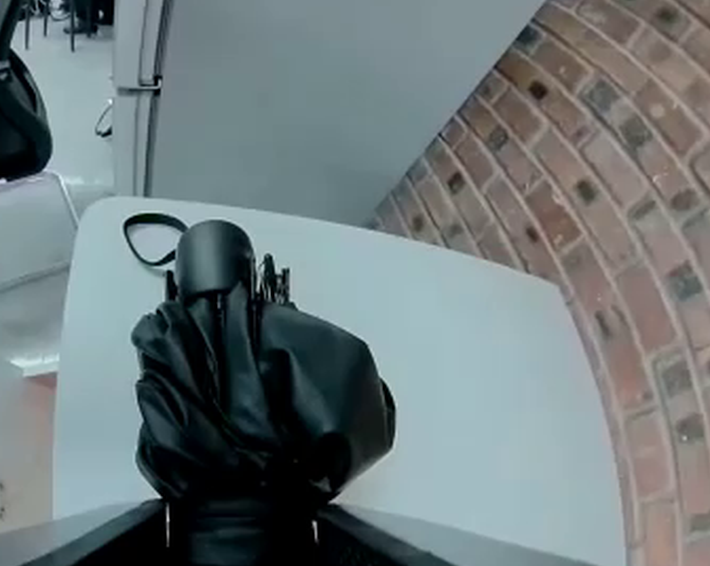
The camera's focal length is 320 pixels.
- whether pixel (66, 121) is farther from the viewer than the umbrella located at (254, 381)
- Yes.
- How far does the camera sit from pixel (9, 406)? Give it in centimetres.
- 17.8 cm.
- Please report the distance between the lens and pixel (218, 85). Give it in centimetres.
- 39.6 cm.
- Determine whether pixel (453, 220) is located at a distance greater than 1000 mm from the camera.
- No.
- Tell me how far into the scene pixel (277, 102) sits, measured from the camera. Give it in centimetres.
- 45.9 cm.
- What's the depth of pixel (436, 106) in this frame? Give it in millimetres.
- 578 mm.
